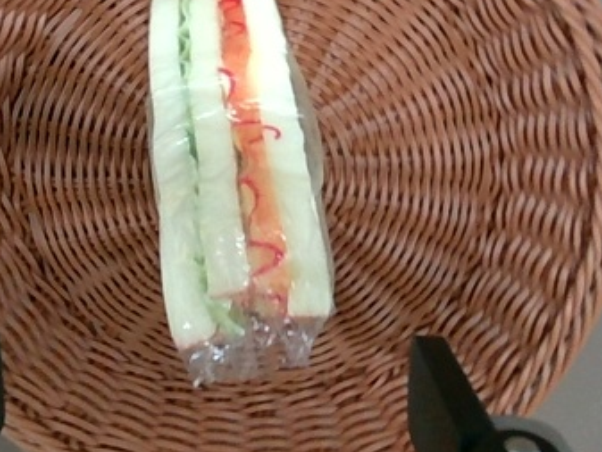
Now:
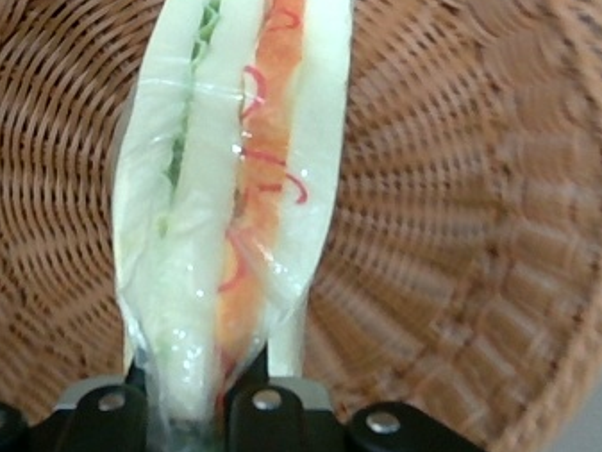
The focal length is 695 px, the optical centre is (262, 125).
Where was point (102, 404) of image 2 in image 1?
on the gripper
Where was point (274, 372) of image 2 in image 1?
moved
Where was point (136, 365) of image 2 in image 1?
on the gripper
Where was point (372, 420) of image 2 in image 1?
on the gripper
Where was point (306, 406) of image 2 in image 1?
on the gripper
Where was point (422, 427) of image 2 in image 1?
on the gripper
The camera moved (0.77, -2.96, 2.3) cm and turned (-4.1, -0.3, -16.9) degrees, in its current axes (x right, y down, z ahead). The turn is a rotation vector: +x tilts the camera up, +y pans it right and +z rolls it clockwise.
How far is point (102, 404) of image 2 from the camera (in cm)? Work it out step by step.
In image 1: it moves with the camera, so can't triangulate
Estimated depth ≈ 11.6 cm
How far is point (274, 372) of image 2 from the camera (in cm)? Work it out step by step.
In image 1: it moved, so can't triangulate
Estimated depth ≈ 13.2 cm
